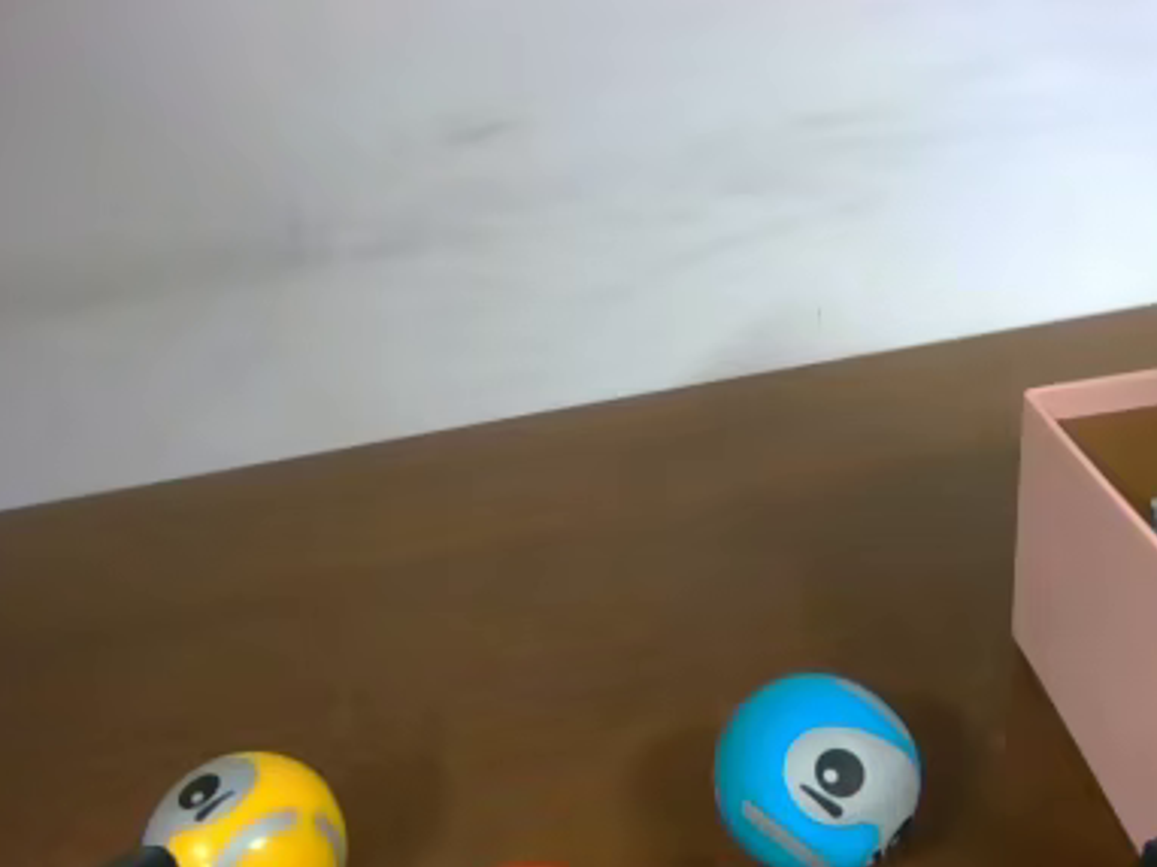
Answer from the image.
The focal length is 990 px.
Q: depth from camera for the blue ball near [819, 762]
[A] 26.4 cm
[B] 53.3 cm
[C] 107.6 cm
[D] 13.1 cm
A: [A]
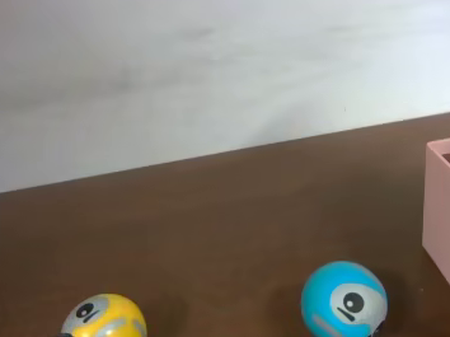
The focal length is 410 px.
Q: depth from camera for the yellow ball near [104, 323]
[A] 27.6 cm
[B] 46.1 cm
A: [A]
